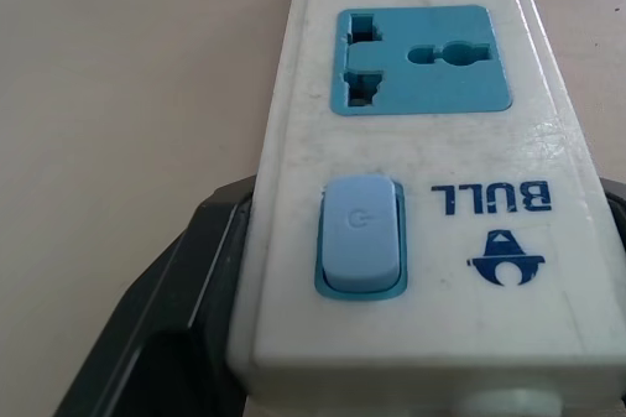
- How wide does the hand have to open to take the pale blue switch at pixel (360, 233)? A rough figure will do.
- 1cm
